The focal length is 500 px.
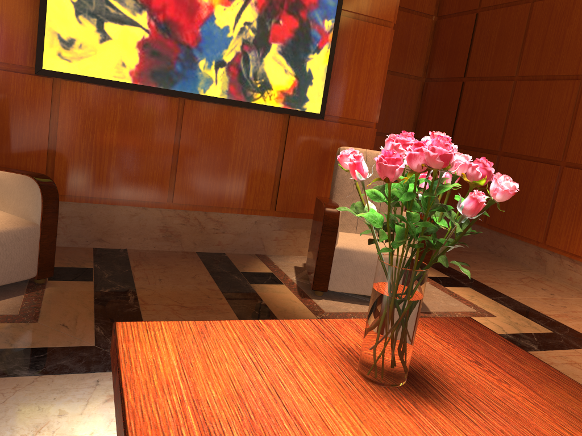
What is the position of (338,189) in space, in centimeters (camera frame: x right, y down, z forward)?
(34, -6, 359)

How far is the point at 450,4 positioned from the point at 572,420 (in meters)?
6.18

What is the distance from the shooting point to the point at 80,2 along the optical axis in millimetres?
3123

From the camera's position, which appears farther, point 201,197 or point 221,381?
point 201,197

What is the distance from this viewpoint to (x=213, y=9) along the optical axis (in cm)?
342

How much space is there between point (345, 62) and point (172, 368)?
10.6 ft

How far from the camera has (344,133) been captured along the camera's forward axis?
404cm

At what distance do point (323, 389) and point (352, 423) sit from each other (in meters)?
0.12

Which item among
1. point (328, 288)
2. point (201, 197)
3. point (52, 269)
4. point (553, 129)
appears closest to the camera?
point (52, 269)

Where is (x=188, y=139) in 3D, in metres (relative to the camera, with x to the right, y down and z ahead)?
(-0.73, -0.41, 3.60)

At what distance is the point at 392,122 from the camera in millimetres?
6703

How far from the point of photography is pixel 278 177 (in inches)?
155

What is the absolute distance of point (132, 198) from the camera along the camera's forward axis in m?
3.54

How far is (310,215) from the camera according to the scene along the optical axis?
4103 mm

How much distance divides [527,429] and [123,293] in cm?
228

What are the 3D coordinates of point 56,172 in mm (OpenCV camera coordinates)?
(-1550, -166, 3329)

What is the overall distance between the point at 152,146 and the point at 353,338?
2517 mm

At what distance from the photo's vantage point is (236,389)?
1061mm

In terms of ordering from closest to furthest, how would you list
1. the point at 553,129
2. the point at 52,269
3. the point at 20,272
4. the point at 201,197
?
1. the point at 20,272
2. the point at 52,269
3. the point at 201,197
4. the point at 553,129

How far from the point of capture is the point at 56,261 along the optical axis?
3.16 m

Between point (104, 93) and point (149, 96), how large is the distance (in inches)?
11.3

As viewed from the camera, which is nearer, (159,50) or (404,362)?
(404,362)

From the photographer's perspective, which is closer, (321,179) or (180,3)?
(180,3)
